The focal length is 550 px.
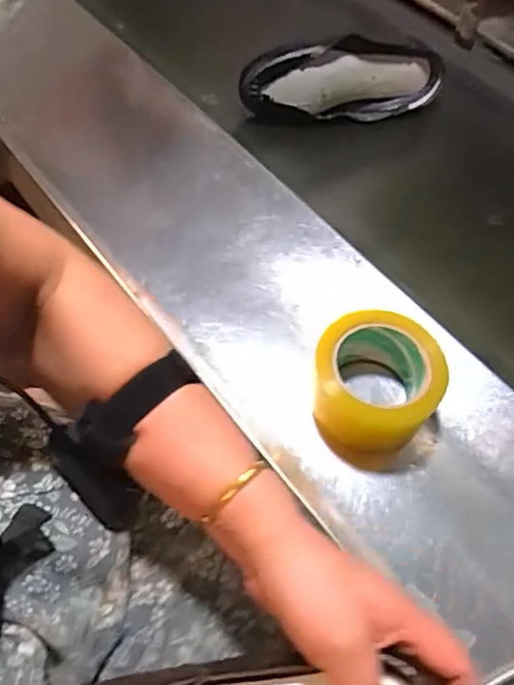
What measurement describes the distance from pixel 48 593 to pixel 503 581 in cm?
34.9

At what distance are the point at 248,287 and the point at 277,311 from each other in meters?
0.043

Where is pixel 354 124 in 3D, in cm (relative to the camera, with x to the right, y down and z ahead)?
(13.5, -30.3, 77.8)

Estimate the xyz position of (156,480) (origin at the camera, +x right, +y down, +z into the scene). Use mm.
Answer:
(-59, 80, 314)

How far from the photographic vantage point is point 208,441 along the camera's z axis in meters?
0.310

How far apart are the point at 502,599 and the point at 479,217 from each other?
582mm

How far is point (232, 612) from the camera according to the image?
36.6 centimetres

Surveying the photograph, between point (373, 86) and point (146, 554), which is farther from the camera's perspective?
point (373, 86)

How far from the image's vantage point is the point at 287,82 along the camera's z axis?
2.401 feet

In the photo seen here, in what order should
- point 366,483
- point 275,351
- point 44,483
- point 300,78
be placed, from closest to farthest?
point 44,483, point 366,483, point 275,351, point 300,78

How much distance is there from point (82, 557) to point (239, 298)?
31.2 cm

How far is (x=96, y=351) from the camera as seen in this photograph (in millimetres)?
311

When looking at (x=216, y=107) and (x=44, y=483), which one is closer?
(x=44, y=483)

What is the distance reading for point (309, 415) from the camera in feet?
1.613

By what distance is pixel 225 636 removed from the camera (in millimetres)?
361

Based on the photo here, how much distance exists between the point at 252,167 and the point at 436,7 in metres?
0.545

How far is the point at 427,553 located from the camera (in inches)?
17.65

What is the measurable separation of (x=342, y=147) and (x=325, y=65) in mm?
113

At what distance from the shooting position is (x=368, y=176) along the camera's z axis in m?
0.830

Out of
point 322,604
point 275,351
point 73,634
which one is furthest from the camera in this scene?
point 275,351

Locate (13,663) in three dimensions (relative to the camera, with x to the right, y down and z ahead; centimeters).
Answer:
(-12.9, 17.0, 27.9)

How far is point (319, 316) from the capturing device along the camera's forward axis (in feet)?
1.827

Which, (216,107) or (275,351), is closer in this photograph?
(275,351)
